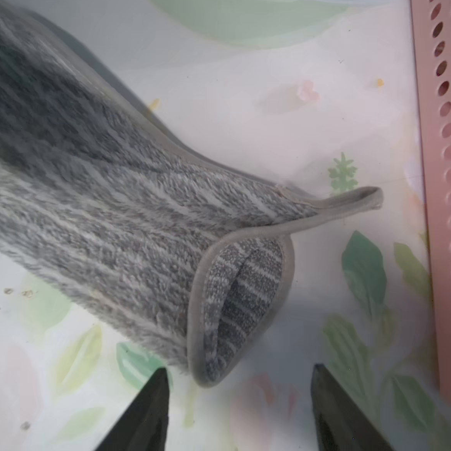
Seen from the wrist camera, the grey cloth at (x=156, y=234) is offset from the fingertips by 4.5 centimetres left.
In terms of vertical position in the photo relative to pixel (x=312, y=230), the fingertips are further down.
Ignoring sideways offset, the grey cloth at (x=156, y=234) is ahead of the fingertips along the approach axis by 7.0 centimetres.
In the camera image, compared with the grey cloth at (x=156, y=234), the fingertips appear lower.
